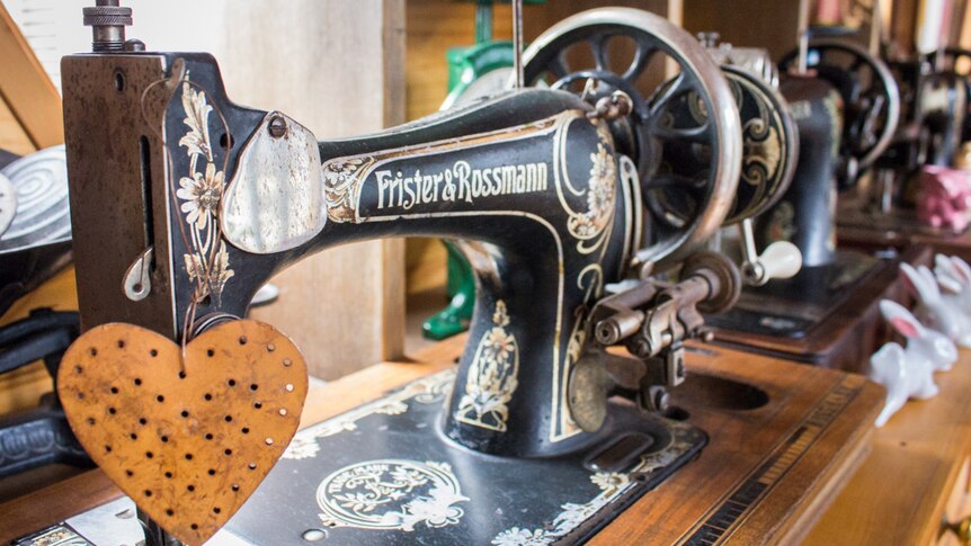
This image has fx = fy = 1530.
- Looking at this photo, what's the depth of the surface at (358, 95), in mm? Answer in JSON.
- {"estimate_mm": 971}
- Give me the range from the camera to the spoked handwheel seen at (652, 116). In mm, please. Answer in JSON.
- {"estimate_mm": 862}
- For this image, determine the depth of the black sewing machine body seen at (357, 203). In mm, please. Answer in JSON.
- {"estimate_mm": 726}
